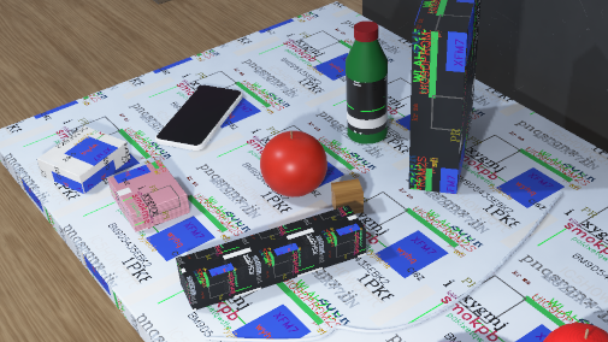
true distance the spot at pixel 335,60 to the box at 83,159 = 41.6cm
the spot at pixel 45,161 distance to camera = 111.9cm
the box at 83,159 range from camera = 111.8cm
